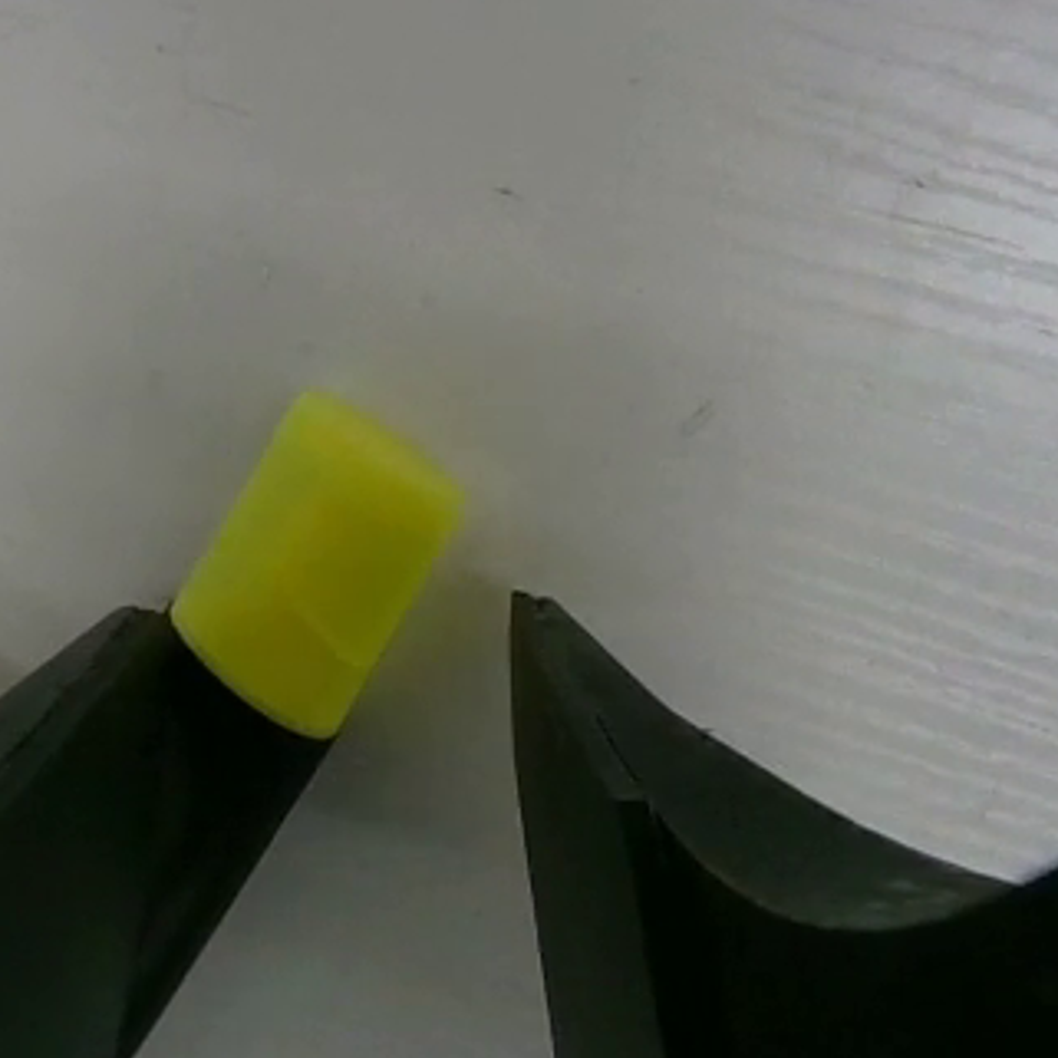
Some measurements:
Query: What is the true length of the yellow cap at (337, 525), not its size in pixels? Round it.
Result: 0.03 metres
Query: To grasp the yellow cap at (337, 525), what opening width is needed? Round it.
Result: 0.02 metres
